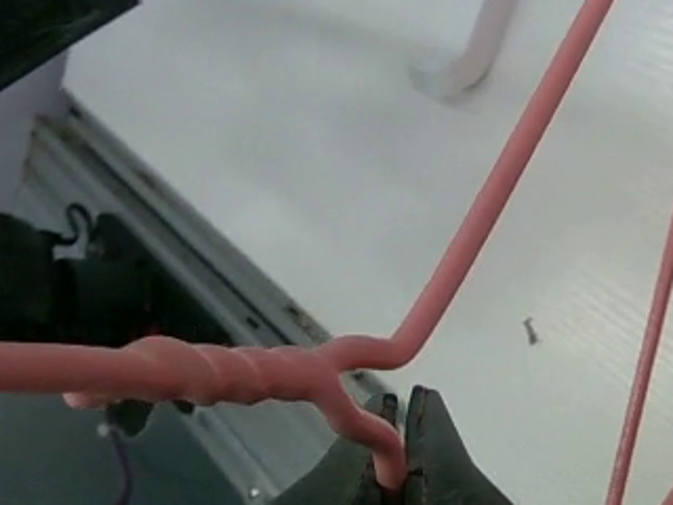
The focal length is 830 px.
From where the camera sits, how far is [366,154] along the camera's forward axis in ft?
1.478

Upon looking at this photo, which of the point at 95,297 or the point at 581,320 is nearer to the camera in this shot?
the point at 581,320

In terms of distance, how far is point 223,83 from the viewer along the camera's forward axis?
22.50 inches

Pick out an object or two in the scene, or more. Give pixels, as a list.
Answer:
- hanger [211, 371]

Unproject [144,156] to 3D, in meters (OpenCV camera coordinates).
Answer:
(-0.144, -0.072, 0.656)

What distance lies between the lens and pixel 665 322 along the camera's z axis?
30.5cm

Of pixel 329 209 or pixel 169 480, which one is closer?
pixel 329 209

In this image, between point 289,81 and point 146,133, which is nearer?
point 289,81

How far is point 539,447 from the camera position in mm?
348

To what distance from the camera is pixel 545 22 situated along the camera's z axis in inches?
14.23

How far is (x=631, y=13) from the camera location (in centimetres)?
32.8

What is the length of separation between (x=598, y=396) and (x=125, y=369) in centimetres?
25.7

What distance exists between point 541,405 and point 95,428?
17.22 inches

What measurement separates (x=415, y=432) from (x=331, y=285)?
0.350 meters

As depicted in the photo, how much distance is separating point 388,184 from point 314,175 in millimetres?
64

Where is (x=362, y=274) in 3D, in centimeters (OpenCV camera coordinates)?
(1.5, 1.2, 44.7)

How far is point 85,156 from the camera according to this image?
0.729 metres

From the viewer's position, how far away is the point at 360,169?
454mm
